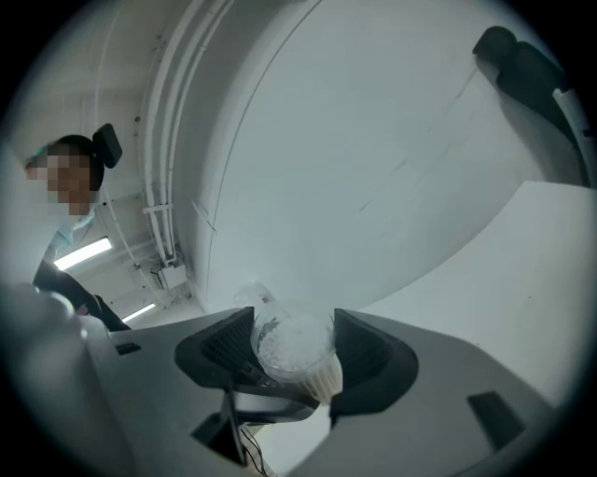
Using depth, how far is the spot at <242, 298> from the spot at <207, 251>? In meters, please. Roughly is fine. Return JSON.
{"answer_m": 1.10}
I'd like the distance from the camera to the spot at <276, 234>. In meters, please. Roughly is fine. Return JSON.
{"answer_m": 1.02}
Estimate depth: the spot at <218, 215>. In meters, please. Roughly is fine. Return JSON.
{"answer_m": 1.42}
